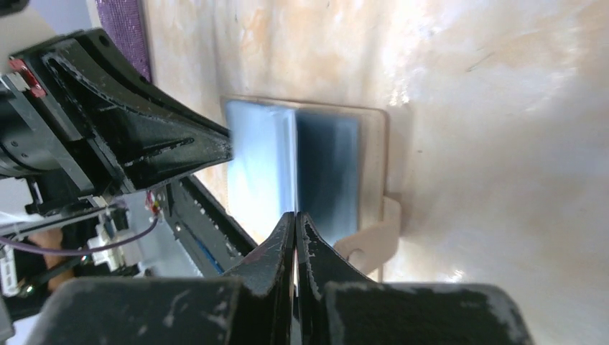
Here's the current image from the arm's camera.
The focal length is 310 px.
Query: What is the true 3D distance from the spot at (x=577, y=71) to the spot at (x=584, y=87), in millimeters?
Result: 5
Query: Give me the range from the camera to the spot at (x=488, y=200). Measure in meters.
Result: 0.114
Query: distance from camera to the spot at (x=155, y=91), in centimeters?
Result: 21.2
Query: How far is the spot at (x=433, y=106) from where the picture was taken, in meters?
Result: 0.121
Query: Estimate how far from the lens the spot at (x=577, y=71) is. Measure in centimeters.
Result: 8.7
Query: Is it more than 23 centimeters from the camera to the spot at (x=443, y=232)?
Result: no
